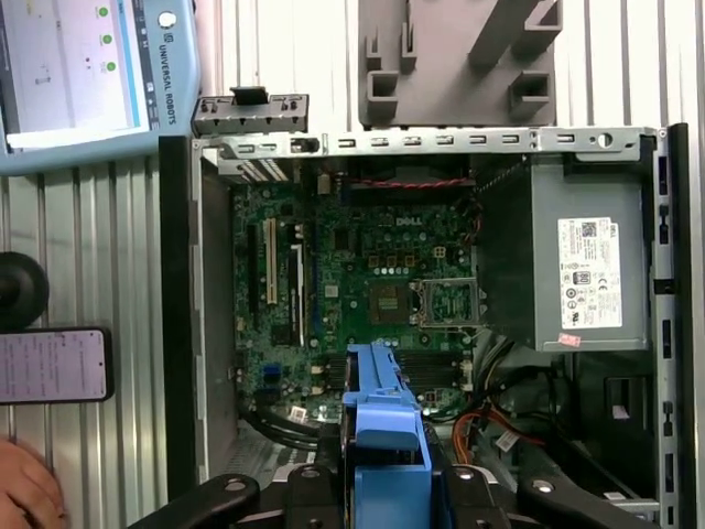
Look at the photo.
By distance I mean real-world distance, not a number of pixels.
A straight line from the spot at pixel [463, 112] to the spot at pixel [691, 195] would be 23.0 centimeters long.
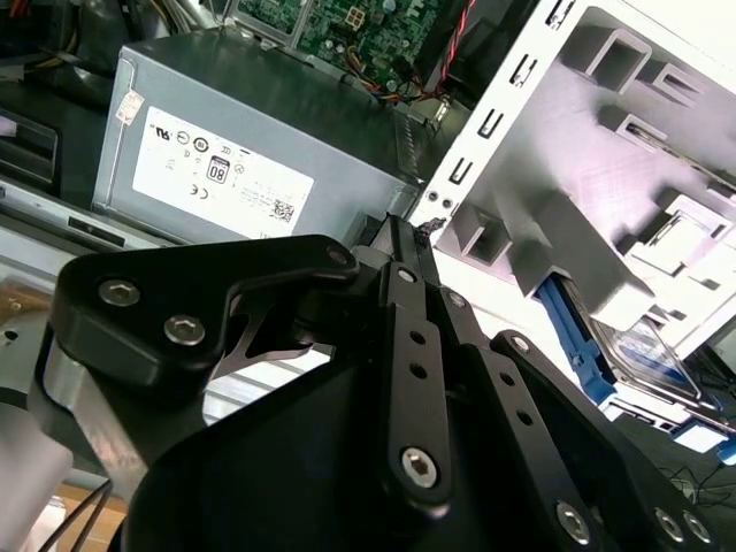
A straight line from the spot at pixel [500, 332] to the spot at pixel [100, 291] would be 9.0 centimeters long.
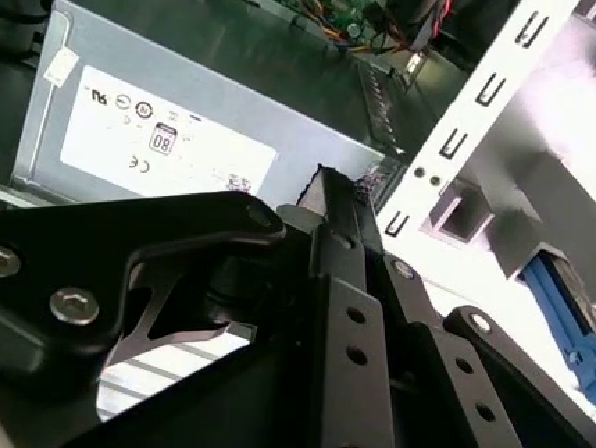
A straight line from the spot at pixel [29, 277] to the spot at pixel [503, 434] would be 7.0 centimeters long.
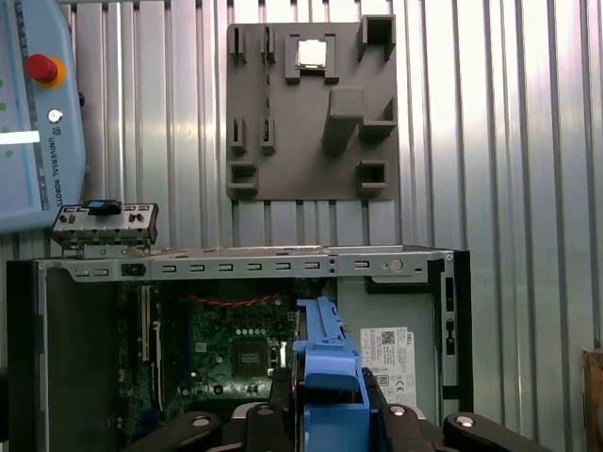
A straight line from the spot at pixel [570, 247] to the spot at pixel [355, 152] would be 28.6 centimeters long.
